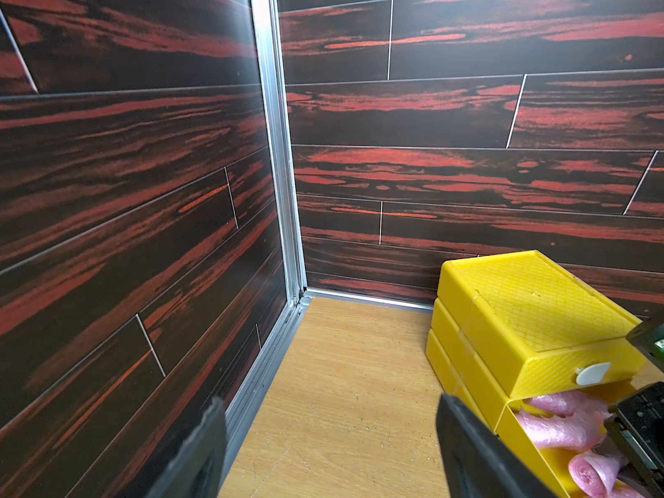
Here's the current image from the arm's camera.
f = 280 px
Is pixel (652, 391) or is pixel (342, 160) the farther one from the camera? Pixel (342, 160)
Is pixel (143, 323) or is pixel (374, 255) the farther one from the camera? Pixel (374, 255)
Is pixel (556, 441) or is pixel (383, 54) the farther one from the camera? Pixel (383, 54)
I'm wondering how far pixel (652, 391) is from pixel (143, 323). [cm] Roughly 55.8 cm
